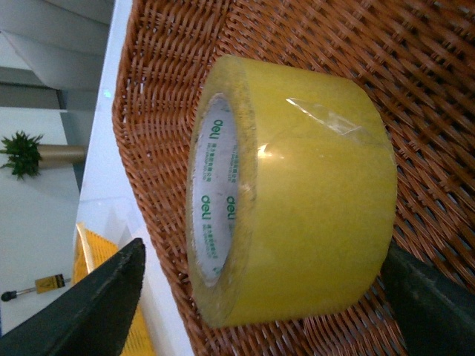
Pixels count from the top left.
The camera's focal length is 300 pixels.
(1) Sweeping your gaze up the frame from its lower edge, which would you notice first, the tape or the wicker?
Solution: The tape
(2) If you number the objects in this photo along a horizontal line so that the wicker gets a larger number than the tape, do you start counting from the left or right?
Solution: Left
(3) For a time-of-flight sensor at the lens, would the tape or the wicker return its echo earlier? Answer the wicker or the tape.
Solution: The tape
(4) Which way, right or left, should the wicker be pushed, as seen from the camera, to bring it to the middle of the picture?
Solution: Left
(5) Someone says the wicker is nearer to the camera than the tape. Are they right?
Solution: No
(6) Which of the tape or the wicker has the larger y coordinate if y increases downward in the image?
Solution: The tape
